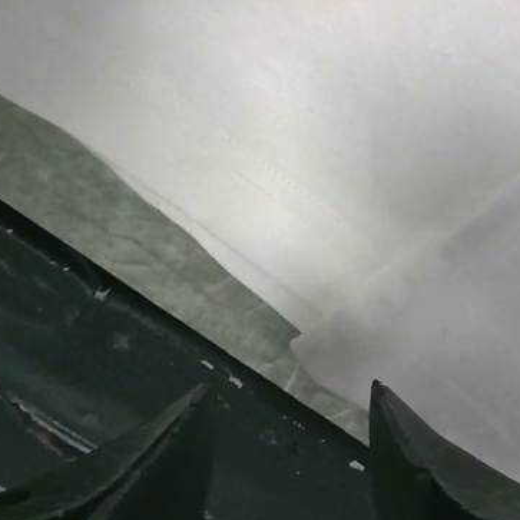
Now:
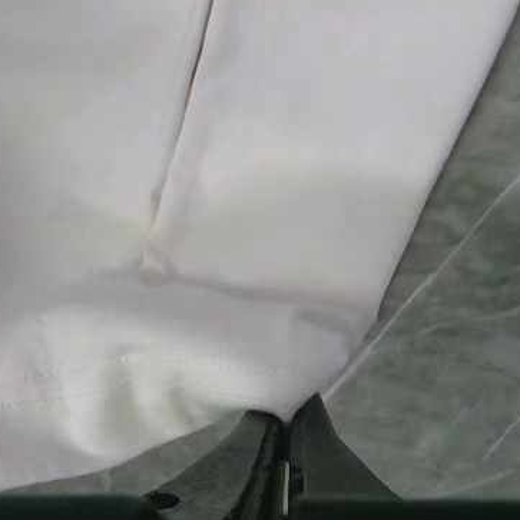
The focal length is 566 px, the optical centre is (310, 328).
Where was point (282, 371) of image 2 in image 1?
moved
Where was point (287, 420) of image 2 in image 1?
on the gripper
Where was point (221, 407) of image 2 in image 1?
moved
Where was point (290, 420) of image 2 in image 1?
on the gripper
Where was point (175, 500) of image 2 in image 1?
on the gripper
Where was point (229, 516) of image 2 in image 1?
on the gripper
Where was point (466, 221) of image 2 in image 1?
out of view
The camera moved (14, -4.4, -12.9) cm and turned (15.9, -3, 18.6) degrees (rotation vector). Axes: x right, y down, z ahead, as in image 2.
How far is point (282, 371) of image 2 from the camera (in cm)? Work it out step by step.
Match in image 1: it moved, so can't triangulate
Depth ≈ 13.7 cm
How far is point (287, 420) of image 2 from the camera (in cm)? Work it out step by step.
Match in image 1: it moves with the camera, so can't triangulate
Depth ≈ 11.6 cm
